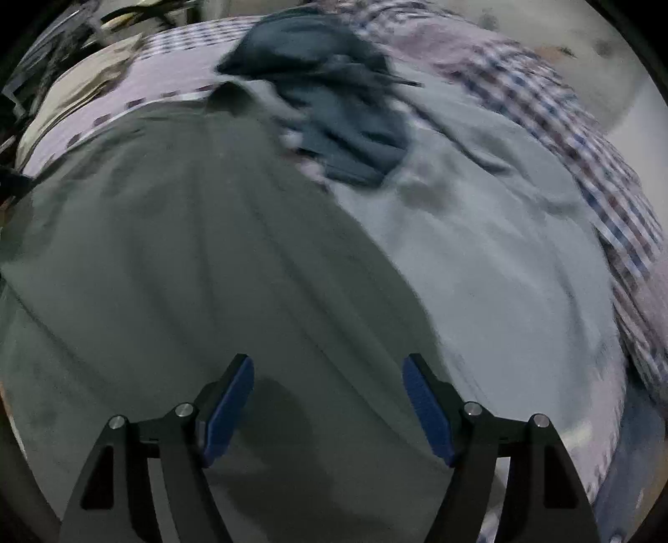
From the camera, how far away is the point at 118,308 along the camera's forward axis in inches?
4.56

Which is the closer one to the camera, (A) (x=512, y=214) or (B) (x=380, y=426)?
(B) (x=380, y=426)

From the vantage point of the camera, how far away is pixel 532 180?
284 mm

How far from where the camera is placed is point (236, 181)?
17.3 centimetres

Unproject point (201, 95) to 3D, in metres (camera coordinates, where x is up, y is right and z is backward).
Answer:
(0.245, -0.162, -0.222)

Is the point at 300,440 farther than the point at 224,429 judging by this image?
Yes

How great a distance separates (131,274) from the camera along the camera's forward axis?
12.6 cm

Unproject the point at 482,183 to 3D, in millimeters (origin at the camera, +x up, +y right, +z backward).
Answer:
(132, 189, -258)

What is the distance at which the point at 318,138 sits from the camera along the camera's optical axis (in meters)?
0.214

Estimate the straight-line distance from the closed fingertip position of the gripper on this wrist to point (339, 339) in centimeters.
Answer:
2.2

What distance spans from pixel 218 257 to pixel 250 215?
38 millimetres

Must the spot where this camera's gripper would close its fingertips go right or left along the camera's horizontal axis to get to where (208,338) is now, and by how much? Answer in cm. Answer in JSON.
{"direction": "left", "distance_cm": 6.9}

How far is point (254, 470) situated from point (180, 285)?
0.383 feet

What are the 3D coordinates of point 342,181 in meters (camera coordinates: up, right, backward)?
(0.095, 0.012, -0.210)

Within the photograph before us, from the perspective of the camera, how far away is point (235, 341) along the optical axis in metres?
0.135

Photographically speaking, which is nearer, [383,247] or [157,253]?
[157,253]

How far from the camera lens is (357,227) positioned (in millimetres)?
177

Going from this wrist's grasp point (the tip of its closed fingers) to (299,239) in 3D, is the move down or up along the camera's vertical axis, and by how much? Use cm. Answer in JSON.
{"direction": "up", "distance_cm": 7.0}

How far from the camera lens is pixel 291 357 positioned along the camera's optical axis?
0.463 feet

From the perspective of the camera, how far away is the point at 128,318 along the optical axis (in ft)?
0.383

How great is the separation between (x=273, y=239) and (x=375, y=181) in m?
0.110

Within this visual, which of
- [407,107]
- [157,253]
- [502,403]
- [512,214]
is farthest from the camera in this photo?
[407,107]

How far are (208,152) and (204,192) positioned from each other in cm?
4.8

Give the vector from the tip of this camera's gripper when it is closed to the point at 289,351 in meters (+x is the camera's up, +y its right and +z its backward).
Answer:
(0.002, -0.024, -0.013)

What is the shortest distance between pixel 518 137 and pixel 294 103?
394 millimetres

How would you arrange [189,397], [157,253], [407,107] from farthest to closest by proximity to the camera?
[407,107] → [157,253] → [189,397]

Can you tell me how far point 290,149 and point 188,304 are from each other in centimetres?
16.2
